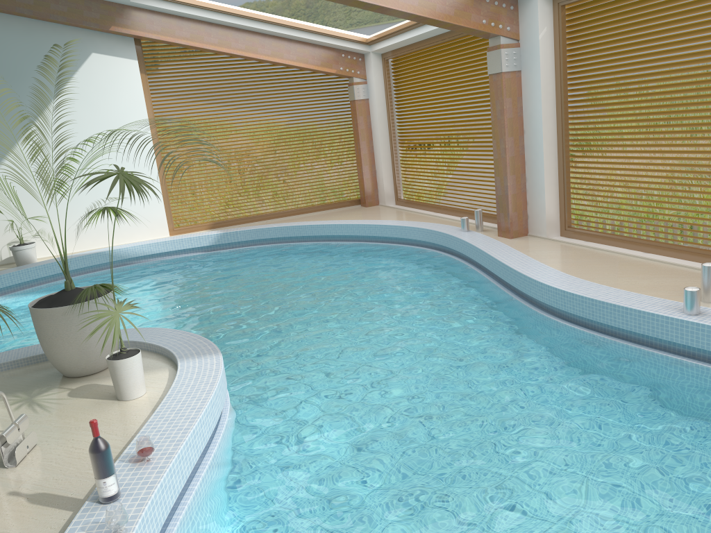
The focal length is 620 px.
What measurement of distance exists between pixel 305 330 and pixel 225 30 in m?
7.20

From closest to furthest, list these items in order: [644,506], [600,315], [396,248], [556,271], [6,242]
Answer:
1. [644,506]
2. [600,315]
3. [556,271]
4. [396,248]
5. [6,242]

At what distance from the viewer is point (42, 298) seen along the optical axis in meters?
5.22

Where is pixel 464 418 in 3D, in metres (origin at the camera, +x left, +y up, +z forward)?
(-0.75, -1.05, 4.23)

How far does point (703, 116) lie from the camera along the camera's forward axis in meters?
6.24

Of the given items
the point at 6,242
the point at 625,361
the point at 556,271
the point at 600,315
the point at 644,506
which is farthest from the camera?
the point at 6,242

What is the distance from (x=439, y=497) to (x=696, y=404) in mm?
1942

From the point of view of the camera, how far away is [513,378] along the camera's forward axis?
4.76m

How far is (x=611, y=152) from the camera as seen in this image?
750cm

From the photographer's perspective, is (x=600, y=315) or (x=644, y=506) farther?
(x=600, y=315)

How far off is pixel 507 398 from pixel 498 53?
508 centimetres

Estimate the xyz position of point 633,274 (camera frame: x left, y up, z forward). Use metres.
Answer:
(-2.80, -0.08, 6.19)

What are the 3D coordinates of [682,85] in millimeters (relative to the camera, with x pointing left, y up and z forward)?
(-3412, 1896, 6431)

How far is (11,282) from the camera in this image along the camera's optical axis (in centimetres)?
970

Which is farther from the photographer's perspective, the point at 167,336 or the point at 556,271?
the point at 556,271

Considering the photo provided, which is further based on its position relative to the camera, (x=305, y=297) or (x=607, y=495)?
(x=305, y=297)

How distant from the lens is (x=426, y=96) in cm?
1132

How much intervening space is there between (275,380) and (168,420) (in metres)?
1.38

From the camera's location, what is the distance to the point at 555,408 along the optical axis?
423cm

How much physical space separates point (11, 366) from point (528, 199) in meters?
6.39

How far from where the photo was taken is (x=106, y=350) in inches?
200

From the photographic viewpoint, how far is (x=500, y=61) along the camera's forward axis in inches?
310

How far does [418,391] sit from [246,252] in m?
6.77
